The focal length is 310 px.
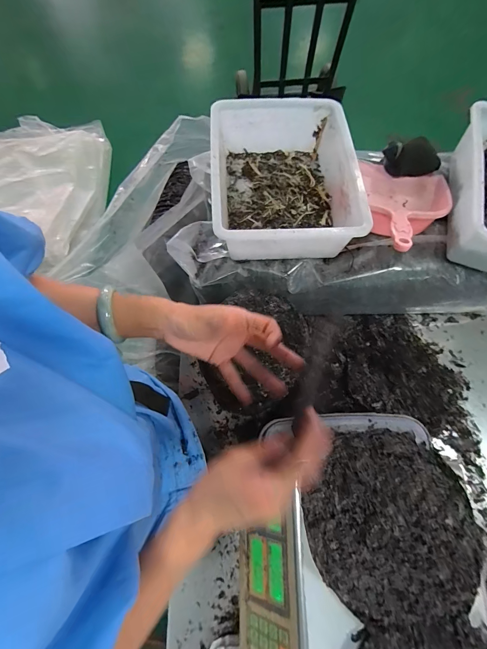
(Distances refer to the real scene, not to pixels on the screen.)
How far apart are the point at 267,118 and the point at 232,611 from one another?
1018mm

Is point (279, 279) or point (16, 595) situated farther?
point (279, 279)

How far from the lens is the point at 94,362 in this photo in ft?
0.983

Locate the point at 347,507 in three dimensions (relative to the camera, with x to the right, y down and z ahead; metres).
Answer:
(0.131, 0.230, 0.392)

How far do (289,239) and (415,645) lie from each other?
555 mm

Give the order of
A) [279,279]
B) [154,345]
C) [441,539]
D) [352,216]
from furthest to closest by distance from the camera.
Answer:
[154,345] → [279,279] → [352,216] → [441,539]

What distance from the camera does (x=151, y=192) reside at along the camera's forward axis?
0.975 metres

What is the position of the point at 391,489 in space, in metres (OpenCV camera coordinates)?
(0.189, 0.211, 0.398)

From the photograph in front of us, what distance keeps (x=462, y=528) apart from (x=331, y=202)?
0.596 m

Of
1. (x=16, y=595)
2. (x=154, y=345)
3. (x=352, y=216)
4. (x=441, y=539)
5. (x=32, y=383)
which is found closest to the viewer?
(x=16, y=595)

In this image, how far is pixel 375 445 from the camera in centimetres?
42.3

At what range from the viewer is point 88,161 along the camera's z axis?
1.600 meters

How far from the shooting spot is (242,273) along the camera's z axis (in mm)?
639

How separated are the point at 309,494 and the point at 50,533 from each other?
0.314 meters

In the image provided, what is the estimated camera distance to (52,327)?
254mm

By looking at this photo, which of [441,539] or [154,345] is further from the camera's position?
[154,345]

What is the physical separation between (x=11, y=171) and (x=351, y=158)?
66.87 inches

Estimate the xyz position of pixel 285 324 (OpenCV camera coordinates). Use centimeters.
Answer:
(7.9, 0.0, 59.1)

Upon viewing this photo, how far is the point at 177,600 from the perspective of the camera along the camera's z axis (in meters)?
0.610

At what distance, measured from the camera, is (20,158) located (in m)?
1.552

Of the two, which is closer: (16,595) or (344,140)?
(16,595)

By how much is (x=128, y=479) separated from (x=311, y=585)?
1.024 ft

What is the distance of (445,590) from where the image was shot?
1.146 ft
